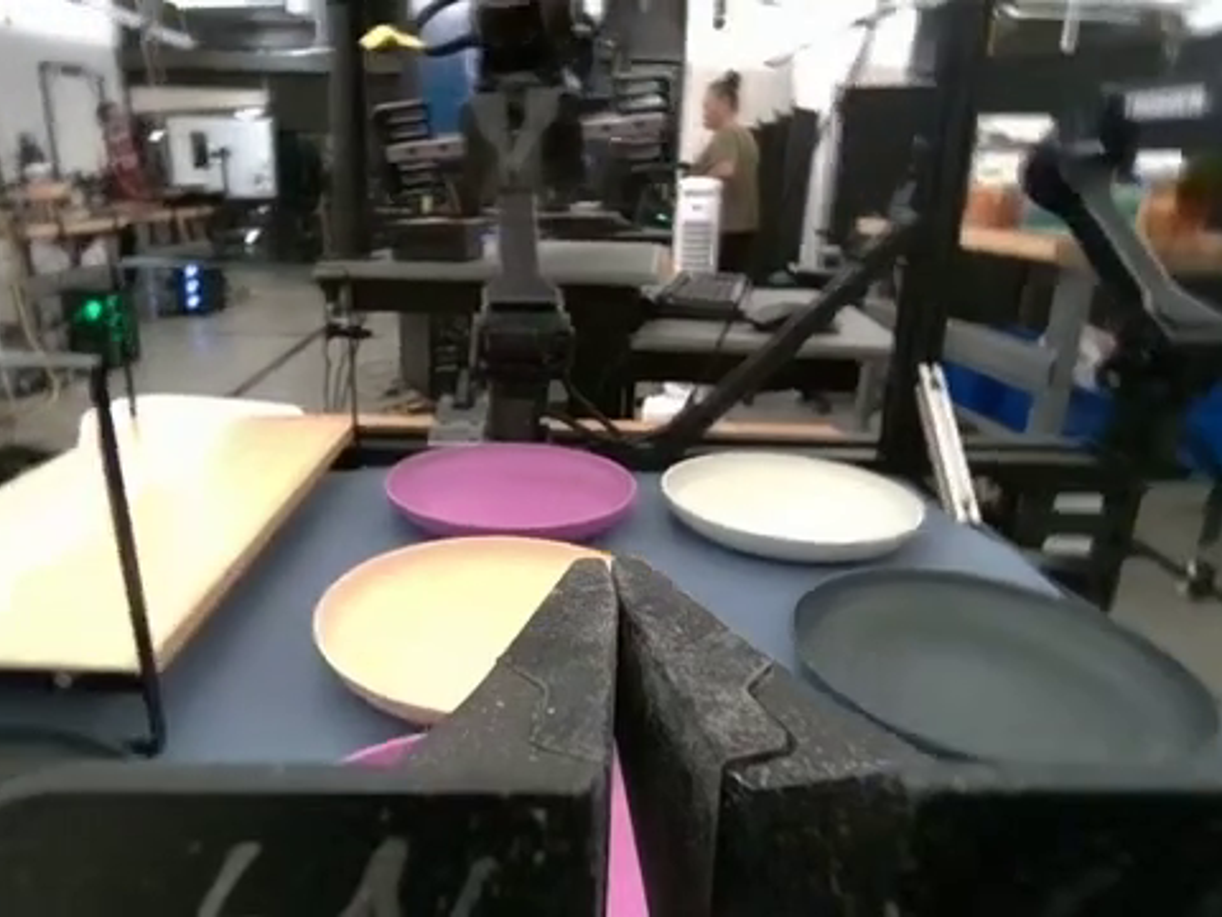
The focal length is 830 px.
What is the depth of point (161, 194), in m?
4.317
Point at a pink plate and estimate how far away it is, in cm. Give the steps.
Pixel: (492, 487)
Opposite edges: (385, 487), (635, 493)
Span in pixels = sqrt((635 - 385)^2 + (493 - 487)^2) = 250 px
Real span ≈ 19.9 cm
Distance from the camera = focal length * real span / span in pixels = 830 * 19.9 / 250 = 66.1 cm
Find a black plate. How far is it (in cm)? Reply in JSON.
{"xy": [978, 663], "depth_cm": 45.7}
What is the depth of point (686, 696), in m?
0.070
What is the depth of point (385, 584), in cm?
51.2
